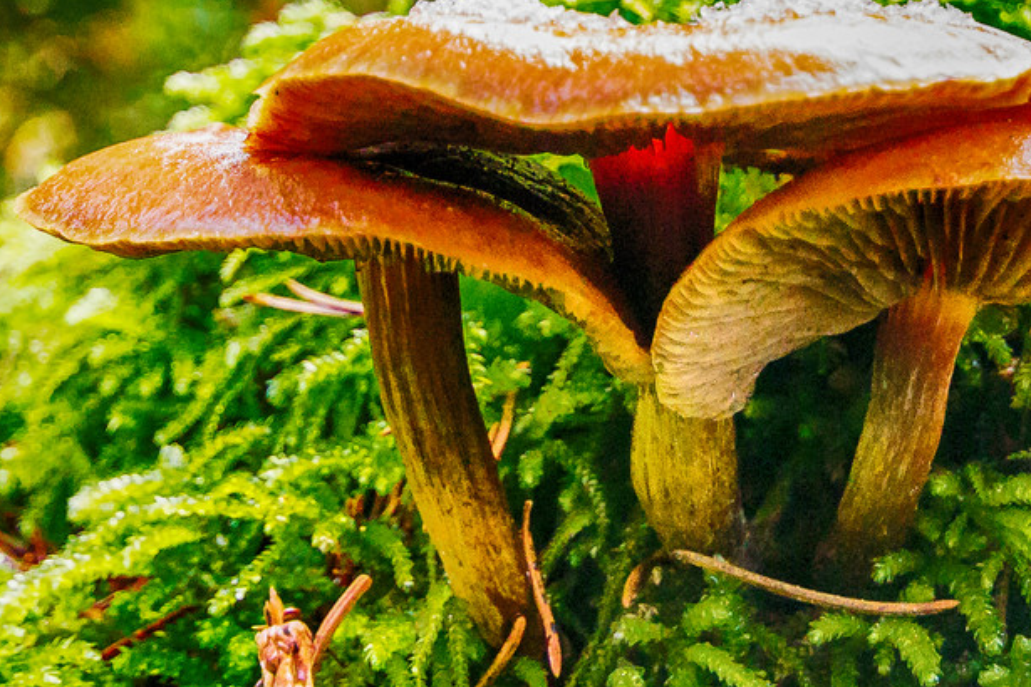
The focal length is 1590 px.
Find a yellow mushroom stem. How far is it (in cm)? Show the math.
Position in the image: (646, 268)
Opposite edges: (651, 143), (694, 545)
Size in the image = sqrt((694 - 651)**2 + (545 - 143)**2) = 404 px
Actual size ~ 2.9 cm
Distance from the camera = focal length * actual size / size in the image = 1590 * 2.9 / 404 = 11.4 cm
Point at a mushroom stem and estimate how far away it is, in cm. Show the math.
Position in the image: (443, 436)
Opposite edges: (391, 260), (502, 632)
Size in the image = sqrt((502 - 391)**2 + (632 - 260)**2) = 388 px
Actual size ~ 2.8 cm
Distance from the camera = focal length * actual size / size in the image = 1590 * 2.8 / 388 = 11.5 cm
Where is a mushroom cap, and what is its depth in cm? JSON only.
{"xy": [663, 81], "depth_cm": 8.7}
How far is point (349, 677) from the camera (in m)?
0.125
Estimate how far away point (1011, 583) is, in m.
0.124
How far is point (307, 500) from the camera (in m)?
0.133
